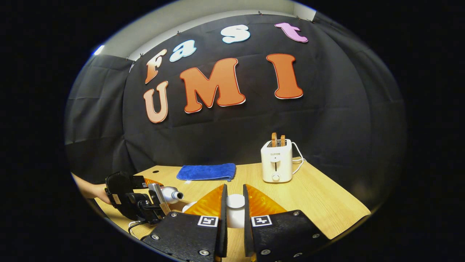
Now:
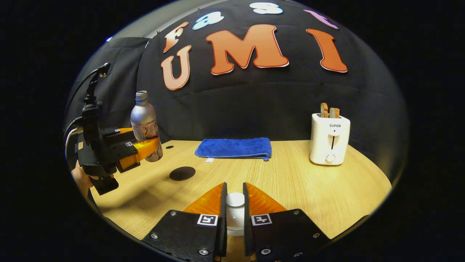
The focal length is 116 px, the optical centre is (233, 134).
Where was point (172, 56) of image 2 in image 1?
[152, 90]
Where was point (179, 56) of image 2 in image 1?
[158, 91]
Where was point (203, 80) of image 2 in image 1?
[179, 116]
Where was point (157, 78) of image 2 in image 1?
[141, 107]
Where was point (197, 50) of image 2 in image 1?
[173, 86]
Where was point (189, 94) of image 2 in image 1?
[169, 128]
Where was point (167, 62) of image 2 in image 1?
[149, 95]
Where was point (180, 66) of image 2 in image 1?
[160, 101]
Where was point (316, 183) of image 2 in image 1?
hidden
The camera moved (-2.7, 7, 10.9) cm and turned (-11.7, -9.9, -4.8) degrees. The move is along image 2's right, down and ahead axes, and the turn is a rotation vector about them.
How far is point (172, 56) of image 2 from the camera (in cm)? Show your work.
Match in image 1: (152, 90)
Lens distortion: too large to triangulate
Depth ≈ 57.9 cm
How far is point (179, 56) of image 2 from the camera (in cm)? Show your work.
Match in image 1: (158, 91)
Lens distortion: too large to triangulate
Depth ≈ 56.4 cm
